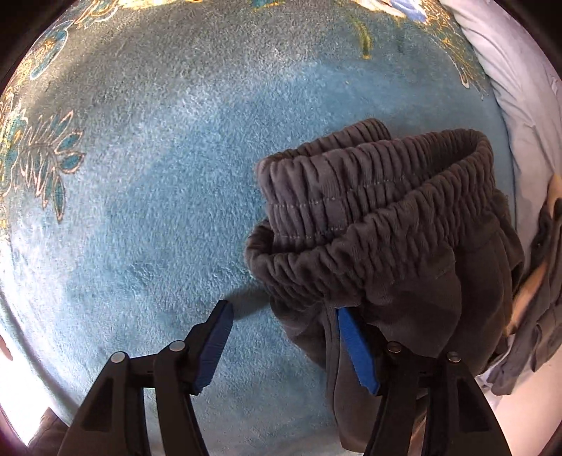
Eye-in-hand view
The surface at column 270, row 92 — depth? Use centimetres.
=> 9.6
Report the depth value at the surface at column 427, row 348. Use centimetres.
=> 10.5
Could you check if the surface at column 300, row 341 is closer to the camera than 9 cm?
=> no
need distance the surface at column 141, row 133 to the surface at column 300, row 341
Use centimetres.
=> 15.7
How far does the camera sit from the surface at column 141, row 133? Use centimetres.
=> 8.7
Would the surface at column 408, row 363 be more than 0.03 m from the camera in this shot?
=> yes
